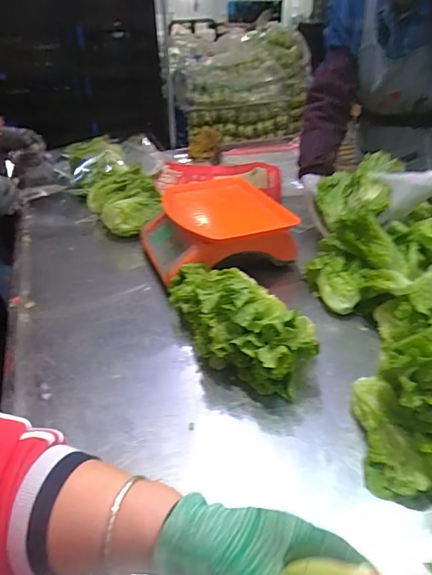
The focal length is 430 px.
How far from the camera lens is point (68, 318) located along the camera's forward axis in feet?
2.683

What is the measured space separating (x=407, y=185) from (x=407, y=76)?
0.322 m

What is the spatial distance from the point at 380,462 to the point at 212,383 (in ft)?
0.867

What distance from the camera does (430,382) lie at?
493mm

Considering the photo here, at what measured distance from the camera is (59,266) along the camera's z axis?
3.396 feet

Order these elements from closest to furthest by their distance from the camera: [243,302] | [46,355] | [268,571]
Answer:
[268,571]
[243,302]
[46,355]

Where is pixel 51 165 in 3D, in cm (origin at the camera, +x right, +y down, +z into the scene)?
(-52.8, -39.1, 136.7)

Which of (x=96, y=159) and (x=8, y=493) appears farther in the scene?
(x=96, y=159)

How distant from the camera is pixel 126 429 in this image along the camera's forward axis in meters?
0.588

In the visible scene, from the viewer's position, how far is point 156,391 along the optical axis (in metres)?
0.652

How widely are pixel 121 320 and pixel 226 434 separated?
1.055 feet

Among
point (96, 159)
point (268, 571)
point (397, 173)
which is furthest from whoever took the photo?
point (96, 159)

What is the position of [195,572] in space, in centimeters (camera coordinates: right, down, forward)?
(-1.2, 16.7, 25.0)

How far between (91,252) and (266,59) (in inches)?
70.22

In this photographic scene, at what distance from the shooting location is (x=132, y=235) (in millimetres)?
1066

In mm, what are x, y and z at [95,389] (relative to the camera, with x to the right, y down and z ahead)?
(-187, 158, 660)

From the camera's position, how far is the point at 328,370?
2.274 feet

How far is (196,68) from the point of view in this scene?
7.272 feet

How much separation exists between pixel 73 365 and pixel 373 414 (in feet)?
1.535

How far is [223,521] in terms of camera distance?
10.33 inches

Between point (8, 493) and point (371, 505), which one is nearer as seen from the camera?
point (8, 493)

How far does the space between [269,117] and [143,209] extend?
171.8cm

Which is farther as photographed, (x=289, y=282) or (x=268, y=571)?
(x=289, y=282)
